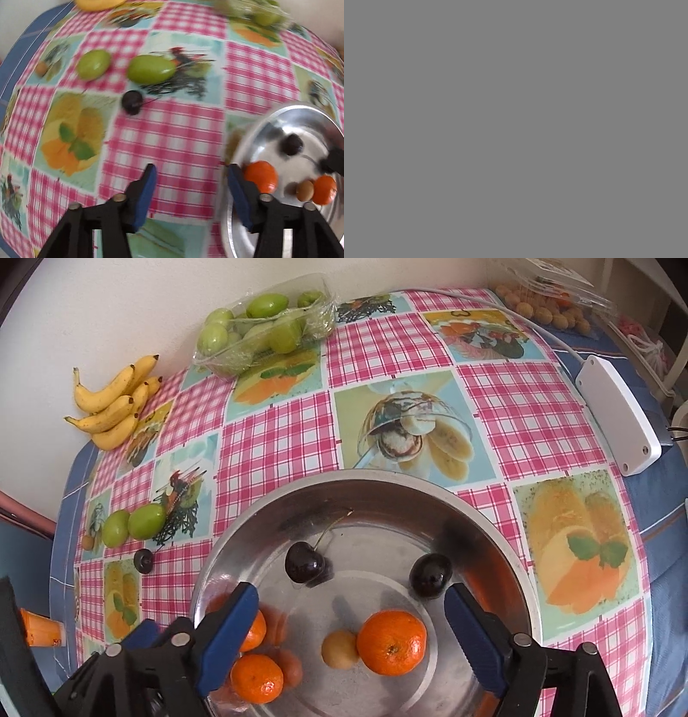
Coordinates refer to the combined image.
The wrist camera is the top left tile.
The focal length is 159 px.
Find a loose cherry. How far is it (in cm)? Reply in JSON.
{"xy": [132, 102], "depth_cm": 15.5}
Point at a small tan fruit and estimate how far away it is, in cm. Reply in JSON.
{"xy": [304, 190], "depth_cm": 13.6}
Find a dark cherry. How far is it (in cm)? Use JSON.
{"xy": [292, 144], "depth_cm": 15.9}
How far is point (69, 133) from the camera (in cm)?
15.5
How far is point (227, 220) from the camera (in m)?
0.113
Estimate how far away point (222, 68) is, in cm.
20.2
